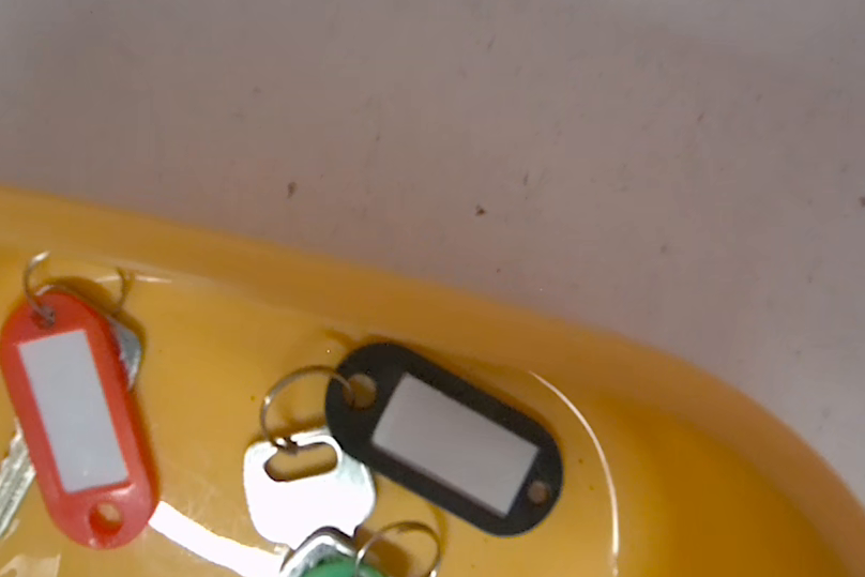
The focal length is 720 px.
Prompt: Would a 0.01 meters slot accommodate the red-tagged key @ (60, 355) widthwise? Answer yes or no.
Response: No.

Prompt: Before I go further, how long is the red-tagged key @ (60, 355)? Answer in a sentence.
Response: I'd put the red-tagged key @ (60, 355) at 0.050 meters.

